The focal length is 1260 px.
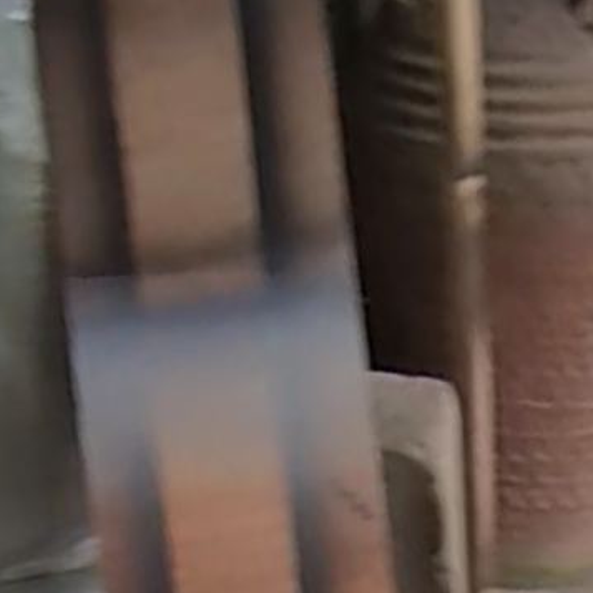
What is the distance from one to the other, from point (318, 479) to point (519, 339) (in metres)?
0.310

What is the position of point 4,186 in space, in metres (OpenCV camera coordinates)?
(-0.189, -0.070, 0.828)

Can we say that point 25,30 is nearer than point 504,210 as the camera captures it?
Yes

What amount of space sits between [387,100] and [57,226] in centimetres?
39.4

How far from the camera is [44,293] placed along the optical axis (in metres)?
0.843

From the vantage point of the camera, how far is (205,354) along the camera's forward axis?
0.801 metres

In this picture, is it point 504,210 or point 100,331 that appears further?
point 504,210

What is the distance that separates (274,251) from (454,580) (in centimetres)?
29.5

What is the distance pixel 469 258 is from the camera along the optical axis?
81.7cm

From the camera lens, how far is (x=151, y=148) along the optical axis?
2.675 feet

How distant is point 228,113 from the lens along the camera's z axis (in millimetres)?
810

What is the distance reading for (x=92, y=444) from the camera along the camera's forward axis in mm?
805

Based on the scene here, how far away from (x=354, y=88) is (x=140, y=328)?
1.270 feet

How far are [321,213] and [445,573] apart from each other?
0.300 metres

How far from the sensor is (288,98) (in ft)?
2.541

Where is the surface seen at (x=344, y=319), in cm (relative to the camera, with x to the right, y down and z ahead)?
(3.1, 1.5, 80.1)

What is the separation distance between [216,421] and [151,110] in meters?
0.200

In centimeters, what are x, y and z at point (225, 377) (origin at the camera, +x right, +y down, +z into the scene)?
(-4.5, 5.2, 80.1)

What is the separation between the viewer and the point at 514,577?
1.184 meters

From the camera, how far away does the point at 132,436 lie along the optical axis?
2.628ft
